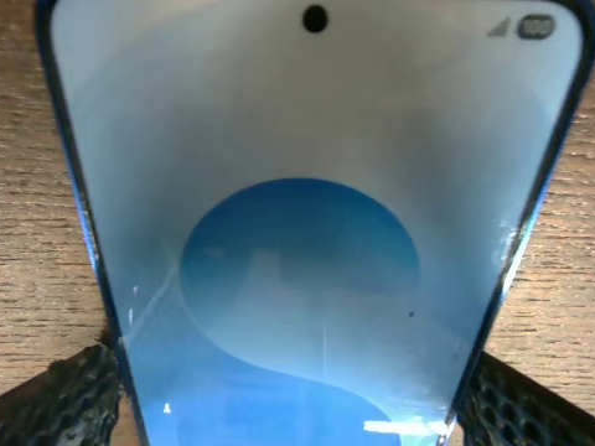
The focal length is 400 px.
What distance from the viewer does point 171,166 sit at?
6.9 cm

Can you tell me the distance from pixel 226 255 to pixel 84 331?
4.3 centimetres

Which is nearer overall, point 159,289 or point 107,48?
point 107,48

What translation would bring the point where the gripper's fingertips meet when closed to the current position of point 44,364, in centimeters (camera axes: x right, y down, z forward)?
(-6.1, 0.1, 0.3)

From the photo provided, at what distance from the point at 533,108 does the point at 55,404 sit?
0.319ft

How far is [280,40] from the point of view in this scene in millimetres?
60

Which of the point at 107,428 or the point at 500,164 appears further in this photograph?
the point at 107,428

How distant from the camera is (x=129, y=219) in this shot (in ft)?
0.244

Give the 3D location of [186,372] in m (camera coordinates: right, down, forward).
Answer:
(-0.025, 0.034, 0.090)

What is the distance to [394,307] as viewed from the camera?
0.270 feet

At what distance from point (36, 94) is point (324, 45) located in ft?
0.159

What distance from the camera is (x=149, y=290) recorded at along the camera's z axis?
0.081 metres

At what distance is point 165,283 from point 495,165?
6.5 centimetres

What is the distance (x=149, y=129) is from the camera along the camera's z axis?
66 millimetres

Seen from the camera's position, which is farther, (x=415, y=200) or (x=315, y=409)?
(x=315, y=409)

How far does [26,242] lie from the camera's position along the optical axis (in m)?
0.081

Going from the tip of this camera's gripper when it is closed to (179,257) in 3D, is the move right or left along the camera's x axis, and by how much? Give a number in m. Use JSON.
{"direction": "left", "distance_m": 0.021}

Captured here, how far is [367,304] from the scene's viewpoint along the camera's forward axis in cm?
8.2

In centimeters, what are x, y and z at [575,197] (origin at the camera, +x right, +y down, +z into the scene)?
(5.2, -0.5, 7.5)

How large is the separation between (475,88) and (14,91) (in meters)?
0.075

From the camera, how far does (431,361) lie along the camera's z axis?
89 mm

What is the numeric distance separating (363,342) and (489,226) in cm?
3.5

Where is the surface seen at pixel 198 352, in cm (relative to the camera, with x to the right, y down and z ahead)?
(-2.2, 2.8, 8.8)

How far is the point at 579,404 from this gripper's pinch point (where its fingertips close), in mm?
77
